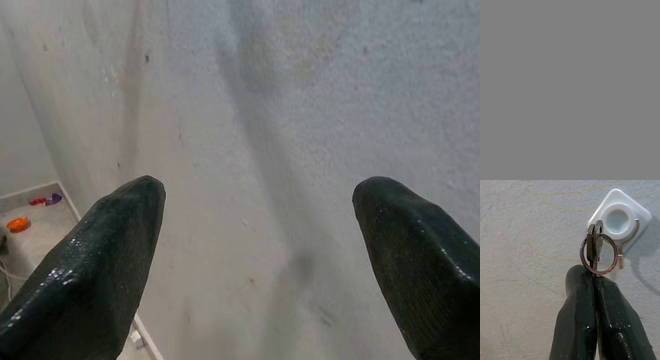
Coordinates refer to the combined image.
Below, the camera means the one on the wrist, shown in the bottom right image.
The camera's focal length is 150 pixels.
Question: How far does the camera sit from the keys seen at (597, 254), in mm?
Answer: I'd say 101mm.

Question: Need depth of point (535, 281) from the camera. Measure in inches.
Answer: Its depth is about 7.4in.

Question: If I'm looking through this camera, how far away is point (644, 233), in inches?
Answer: Approximately 5.1in.

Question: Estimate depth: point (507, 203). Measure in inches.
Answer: About 6.9in.

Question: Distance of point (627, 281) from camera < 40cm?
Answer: Yes

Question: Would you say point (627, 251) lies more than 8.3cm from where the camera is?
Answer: Yes

